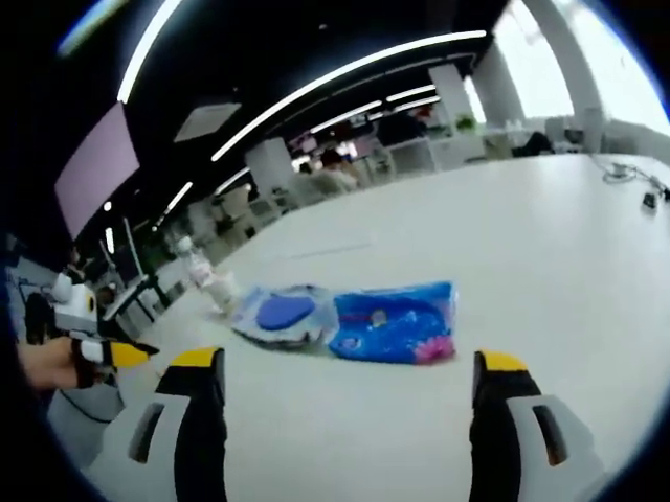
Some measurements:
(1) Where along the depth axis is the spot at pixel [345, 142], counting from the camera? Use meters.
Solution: Approximately 3.13 metres.
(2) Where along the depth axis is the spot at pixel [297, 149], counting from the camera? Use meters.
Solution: Approximately 3.36 metres.
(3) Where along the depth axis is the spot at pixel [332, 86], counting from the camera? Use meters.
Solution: Approximately 3.96 metres.
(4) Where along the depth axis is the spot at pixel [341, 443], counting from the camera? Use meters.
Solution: Approximately 0.13 metres.
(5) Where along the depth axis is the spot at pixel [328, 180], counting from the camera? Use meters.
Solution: Approximately 2.39 metres.
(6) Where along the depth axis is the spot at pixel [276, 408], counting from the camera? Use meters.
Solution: Approximately 0.18 metres.
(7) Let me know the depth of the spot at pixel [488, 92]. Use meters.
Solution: Approximately 3.09 metres.
